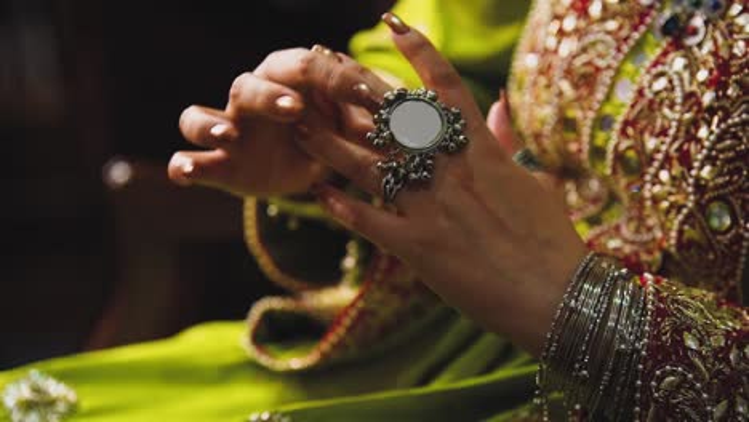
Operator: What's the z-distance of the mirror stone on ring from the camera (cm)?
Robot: about 69.2cm
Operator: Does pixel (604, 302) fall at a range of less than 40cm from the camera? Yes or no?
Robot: no
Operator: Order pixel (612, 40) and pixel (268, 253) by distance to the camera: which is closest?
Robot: pixel (612, 40)
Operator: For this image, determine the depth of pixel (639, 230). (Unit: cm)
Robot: about 80.6cm
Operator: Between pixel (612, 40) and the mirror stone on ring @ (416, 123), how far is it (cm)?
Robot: about 17.0cm
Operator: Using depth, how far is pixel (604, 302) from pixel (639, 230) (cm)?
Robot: about 11.3cm
